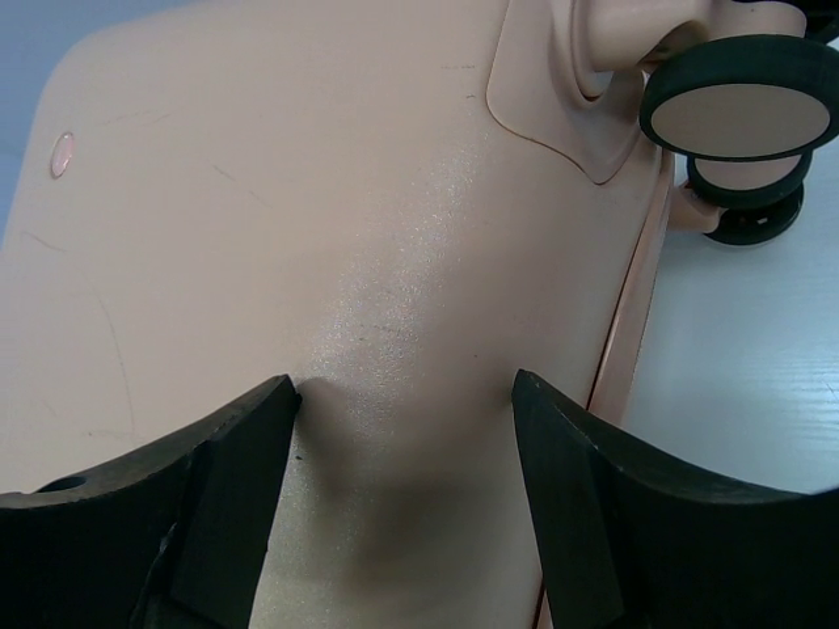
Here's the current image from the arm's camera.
State the lateral offset of the shell near (328, 197) with respect to the gripper tips. Use millimetres. 24 mm to the left
In the direction the fingers point, how far is the shell near (328, 197) ahead of the jaws? Use millimetres. 55 mm
